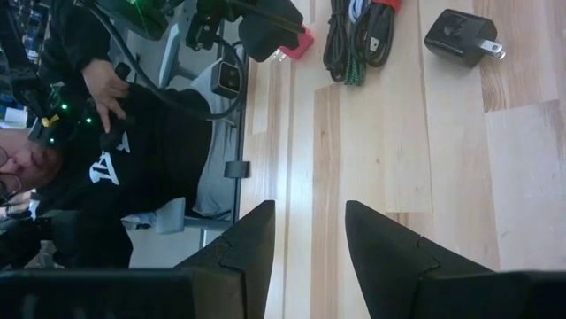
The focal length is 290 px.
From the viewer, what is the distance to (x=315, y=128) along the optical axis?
360 mm

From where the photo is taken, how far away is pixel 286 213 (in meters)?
0.371

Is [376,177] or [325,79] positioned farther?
[325,79]

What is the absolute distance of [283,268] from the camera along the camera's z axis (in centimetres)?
35.8

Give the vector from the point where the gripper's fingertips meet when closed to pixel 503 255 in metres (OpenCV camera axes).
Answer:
(0.152, 0.051, 0.102)

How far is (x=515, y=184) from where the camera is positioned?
0.213m

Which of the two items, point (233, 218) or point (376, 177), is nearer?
point (376, 177)

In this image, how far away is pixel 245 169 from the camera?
439 mm

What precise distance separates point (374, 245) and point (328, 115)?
28.2 centimetres

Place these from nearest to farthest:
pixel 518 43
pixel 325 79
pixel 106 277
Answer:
pixel 106 277, pixel 518 43, pixel 325 79

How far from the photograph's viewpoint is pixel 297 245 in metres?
0.349

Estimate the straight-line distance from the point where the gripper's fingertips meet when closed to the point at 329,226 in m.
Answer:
0.223

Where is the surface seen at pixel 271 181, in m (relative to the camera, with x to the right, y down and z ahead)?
(-0.019, 0.028, 0.402)

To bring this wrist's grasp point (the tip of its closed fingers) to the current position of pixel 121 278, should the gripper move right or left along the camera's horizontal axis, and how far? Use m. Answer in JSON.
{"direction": "left", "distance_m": 0.031}

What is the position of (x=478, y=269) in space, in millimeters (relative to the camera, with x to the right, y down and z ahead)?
(40, 22, 59)

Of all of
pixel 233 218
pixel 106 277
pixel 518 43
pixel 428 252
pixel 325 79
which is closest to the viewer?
pixel 106 277

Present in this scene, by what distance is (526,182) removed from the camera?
208 mm

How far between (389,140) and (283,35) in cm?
14.7

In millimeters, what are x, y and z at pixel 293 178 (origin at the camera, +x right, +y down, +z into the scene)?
(11, 22, 373)

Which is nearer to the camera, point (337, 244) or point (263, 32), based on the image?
point (263, 32)

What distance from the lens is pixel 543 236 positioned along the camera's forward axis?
0.648ft

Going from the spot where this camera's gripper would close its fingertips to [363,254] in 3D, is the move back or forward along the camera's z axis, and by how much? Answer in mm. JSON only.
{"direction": "back", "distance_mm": 21}

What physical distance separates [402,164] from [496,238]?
94mm

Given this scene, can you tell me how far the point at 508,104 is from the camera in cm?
22.4

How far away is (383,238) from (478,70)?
0.238m

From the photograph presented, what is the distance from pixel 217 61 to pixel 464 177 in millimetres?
386

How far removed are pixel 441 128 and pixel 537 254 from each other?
0.116m
